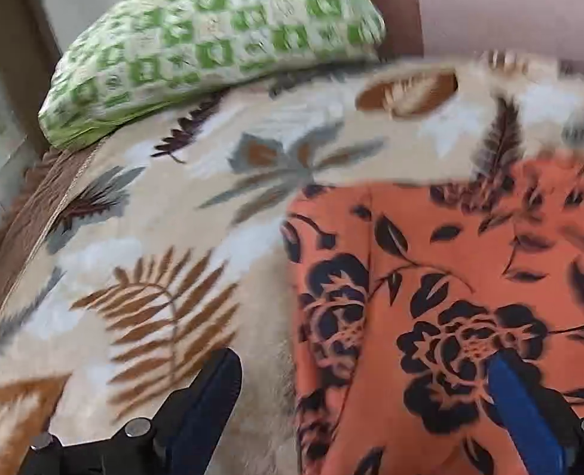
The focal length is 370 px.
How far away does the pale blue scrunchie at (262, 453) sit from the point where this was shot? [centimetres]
not found
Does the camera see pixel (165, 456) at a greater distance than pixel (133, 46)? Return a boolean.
false
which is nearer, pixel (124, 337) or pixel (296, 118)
pixel (124, 337)
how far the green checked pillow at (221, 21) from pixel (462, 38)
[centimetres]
37 cm
